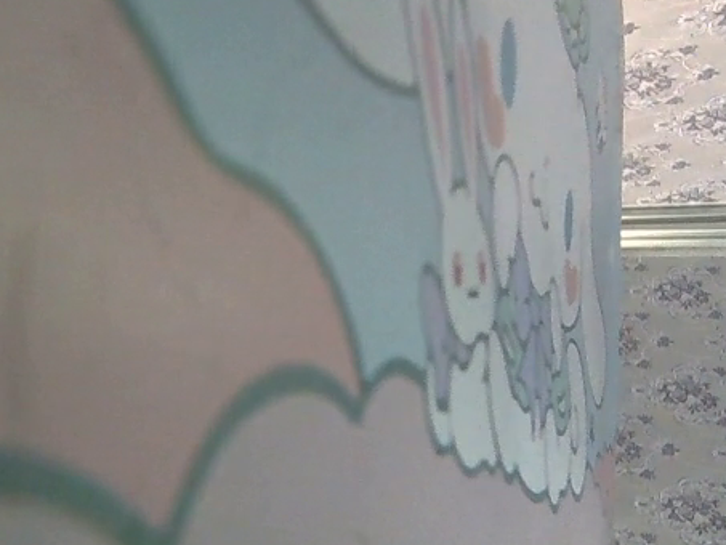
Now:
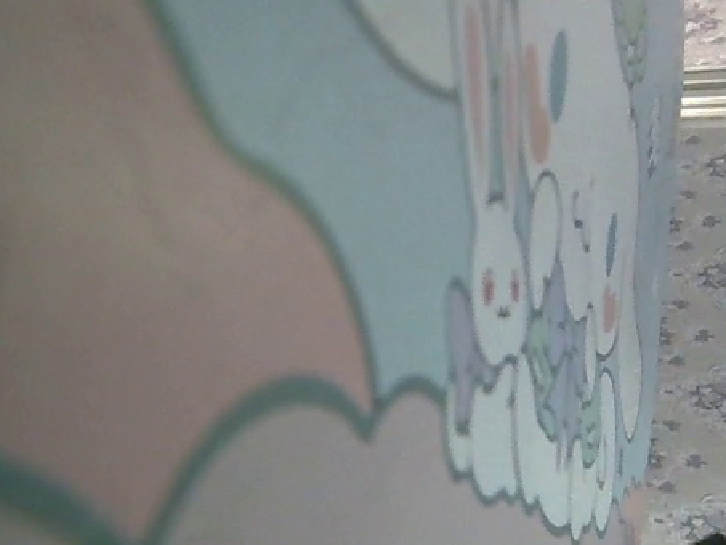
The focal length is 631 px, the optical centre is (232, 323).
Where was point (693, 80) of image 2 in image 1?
[635, 216]
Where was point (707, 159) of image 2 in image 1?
[655, 284]
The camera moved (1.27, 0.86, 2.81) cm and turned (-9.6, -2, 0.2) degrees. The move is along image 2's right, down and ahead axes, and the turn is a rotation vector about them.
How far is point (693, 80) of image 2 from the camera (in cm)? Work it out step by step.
Same point in image 1: (635, 216)
Lens distortion: too large to triangulate
Depth by eye ≈ 62.3 cm
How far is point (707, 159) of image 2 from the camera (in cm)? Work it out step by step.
Same point in image 1: (655, 284)
Lens distortion: too large to triangulate
Depth by eye ≈ 62.2 cm
